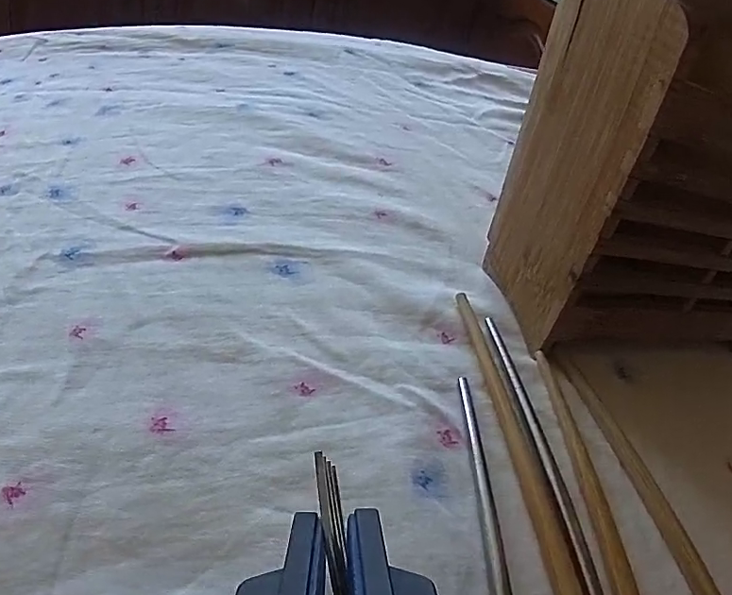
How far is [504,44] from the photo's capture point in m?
1.080

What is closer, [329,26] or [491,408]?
[491,408]

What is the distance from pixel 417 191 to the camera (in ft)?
0.936

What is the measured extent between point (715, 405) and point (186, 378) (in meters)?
0.213

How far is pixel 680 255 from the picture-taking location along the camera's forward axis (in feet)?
0.631

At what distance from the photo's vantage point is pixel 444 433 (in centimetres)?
17.5

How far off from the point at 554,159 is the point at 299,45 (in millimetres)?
276

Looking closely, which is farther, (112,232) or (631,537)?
(112,232)

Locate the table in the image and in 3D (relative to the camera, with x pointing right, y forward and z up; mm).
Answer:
(74, 289), at (-101, 186, 5)

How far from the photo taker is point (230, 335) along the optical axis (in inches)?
7.29

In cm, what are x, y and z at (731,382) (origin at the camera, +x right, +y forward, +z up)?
(17.3, 23.5, -3.3)

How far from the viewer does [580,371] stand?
211 mm

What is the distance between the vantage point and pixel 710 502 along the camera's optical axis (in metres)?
0.177

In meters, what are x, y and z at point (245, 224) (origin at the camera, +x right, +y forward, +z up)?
(-0.049, 0.234, 0.030)

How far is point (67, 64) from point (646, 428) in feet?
1.304

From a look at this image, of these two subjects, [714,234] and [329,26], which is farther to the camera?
[329,26]

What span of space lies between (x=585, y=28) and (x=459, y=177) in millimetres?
138

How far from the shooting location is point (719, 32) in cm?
19.2
